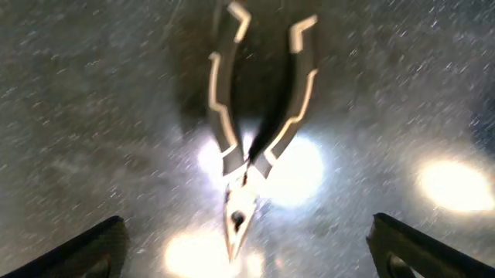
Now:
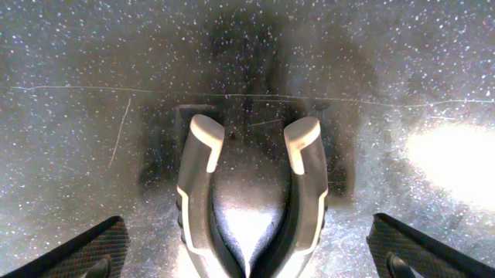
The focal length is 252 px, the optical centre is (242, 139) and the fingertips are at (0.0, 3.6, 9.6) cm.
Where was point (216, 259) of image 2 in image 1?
[230, 118]
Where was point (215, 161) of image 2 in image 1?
[241, 34]
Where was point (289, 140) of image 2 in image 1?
[294, 25]
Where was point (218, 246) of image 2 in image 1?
[232, 110]
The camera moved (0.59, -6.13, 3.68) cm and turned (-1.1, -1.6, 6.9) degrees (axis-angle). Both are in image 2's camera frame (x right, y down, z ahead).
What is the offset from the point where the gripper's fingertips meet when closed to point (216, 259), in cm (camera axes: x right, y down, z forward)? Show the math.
Match in image 1: (230, 118)
Lens distortion: small
With the camera's turn undone = (230, 118) rotated by (1.1, 1.6, -6.9) degrees = (234, 114)
Shift in y = 114 - 259 = -145 px
Pixels from centre = 114 - 139 = -25 px
Depth = (focal length · move down - pixels from centre · move ahead) / shift = (252 · (-6.13) - (-25) · 3.68) / (-145) = (-1544.76 - (-92)) / (-145) = -1452.76 / (-145) = 10.0 cm
Right of the camera = (x - centre x) · depth / focal length = (216 - 242) · 10.0 / 252 = -1.0 cm
Down from the camera = (y - centre y) · depth / focal length = (259 - 139) · 10.0 / 252 = 4.8 cm
Offset = (right, down, depth) - fingertips = (-1.0, 4.8, 10.0) - (0.0, 3.6, 9.6) = (-1.0, 1.2, 0.4) cm
Would closing now pinch that exact spot? maybe
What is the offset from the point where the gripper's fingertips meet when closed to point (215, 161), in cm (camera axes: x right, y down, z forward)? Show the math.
Match in image 1: (241, 34)
Lens distortion: small
With the camera's turn undone = (241, 34) rotated by (1.1, 1.6, -6.9) degrees = (235, 29)
Shift in y = 29 - 161 = -132 px
Pixels from centre = 29 - 139 = -110 px
Depth = (focal length · move down - pixels from centre · move ahead) / shift = (252 · (-6.13) - (-110) · 3.68) / (-132) = (-1544.76 - (-404.8)) / (-132) = -1139.96 / (-132) = 8.6 cm
Right of the camera = (x - centre x) · depth / focal length = (215 - 242) · 8.6 / 252 = -0.9 cm
Down from the camera = (y - centre y) · depth / focal length = (161 - 139) · 8.6 / 252 = 0.8 cm
Offset = (right, down, depth) - fingertips = (-0.9, 0.8, 8.6) - (0.0, 3.6, 9.6) = (-0.9, -2.8, -1.0) cm
Would closing now pinch that exact spot? no
